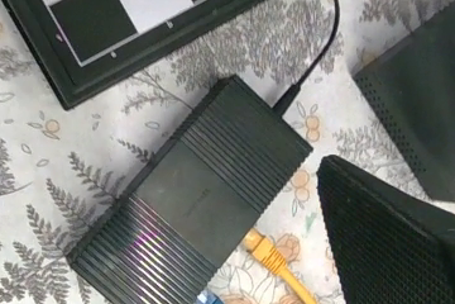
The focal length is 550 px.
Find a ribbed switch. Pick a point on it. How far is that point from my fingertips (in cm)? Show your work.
Where the fingertips would meet: pixel (159, 160), depth ≈ 14.9 cm
Ribbed switch: pixel (191, 207), depth ≈ 29.7 cm
Forward = object depth - fingertip depth = 29.7 - 14.9 = 14.8 cm
Right of the fingertips ≈ 1.5 cm
Down from the fingertips ≈ 4.4 cm
Total distance = sqrt(forward^2 + right^2 + down^2) = sqrt(14.8^2 + 1.5^2 + 4.4^2) = 15.5 cm
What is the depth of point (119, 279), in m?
0.28
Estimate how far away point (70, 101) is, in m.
0.28
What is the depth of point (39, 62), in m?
0.31
